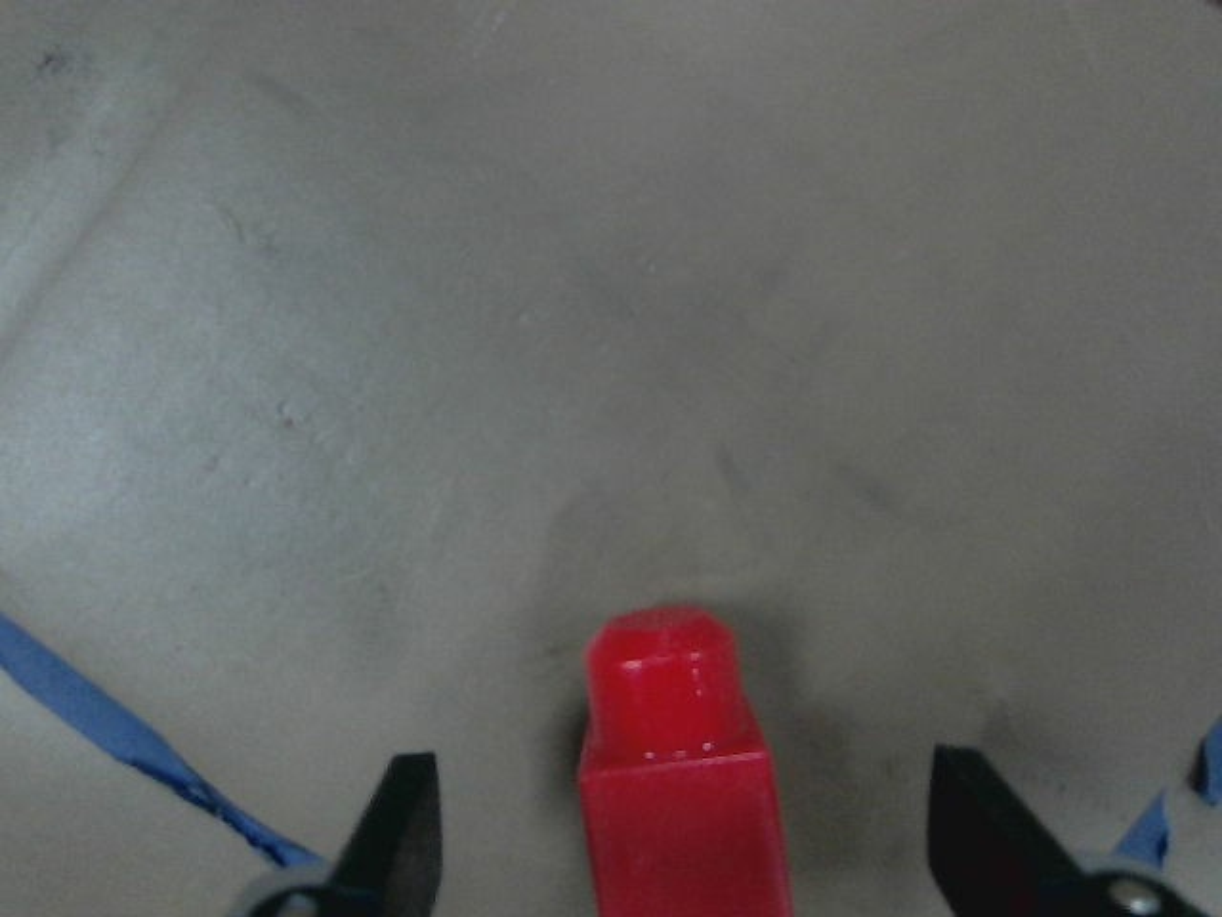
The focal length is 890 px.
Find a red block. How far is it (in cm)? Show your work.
Position in the image: (684, 841)
Edges: (581, 783), (768, 756)
Size in pixels = √((768 - 581)² + (783 - 756)²) = 189 px
Physical size ≈ 3.0 cm
Distance from the camera = focal length · physical size / size in pixels = 890 · 3.0 / 189 = 14.1 cm
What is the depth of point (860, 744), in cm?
17.1
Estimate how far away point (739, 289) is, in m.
0.17
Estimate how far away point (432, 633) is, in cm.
17.3
